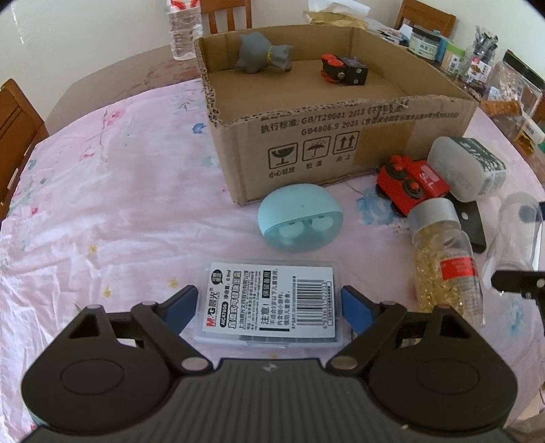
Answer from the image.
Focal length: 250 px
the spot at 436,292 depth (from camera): 125mm
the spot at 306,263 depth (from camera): 160mm
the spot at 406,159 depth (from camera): 188mm
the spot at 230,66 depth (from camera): 306mm
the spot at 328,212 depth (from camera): 167mm
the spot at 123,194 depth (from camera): 201mm
